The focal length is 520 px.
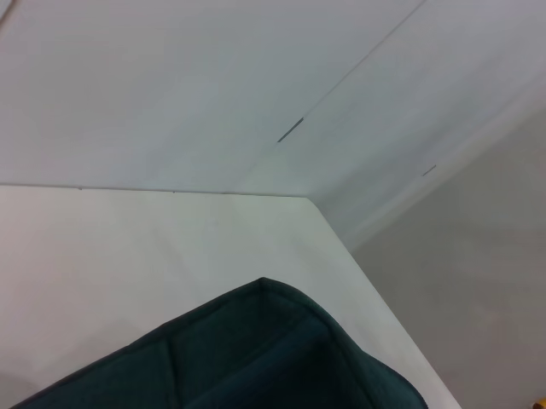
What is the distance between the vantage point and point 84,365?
37.0 cm

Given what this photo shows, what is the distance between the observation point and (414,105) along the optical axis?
789 millimetres

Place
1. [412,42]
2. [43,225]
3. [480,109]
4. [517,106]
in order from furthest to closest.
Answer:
1. [517,106]
2. [480,109]
3. [412,42]
4. [43,225]

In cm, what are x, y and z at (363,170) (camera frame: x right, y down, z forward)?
(17.4, -6.6, 94.7)

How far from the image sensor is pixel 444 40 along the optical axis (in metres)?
0.645

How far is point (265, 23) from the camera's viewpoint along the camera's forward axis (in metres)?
0.423

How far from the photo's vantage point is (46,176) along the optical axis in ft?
1.445

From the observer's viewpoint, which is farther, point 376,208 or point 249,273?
point 376,208

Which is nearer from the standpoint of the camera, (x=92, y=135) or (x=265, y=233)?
(x=92, y=135)

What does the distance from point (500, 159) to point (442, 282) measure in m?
0.393

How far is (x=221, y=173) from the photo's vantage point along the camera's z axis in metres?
0.622

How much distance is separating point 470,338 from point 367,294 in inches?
34.22

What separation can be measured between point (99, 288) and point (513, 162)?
1336 millimetres

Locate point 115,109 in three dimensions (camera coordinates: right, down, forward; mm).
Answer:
(-120, -77, 413)

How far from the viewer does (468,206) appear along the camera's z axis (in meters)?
1.516

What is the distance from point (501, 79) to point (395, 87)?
35.0 cm

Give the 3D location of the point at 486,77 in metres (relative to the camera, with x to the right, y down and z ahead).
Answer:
(0.363, -0.214, 0.870)

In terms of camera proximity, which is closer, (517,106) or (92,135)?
(92,135)

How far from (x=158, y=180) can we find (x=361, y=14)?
0.261 meters

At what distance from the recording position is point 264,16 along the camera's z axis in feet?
1.361

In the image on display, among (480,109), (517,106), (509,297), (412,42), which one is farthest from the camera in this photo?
(509,297)

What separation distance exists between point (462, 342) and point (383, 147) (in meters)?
0.917

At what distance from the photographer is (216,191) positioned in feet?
2.183
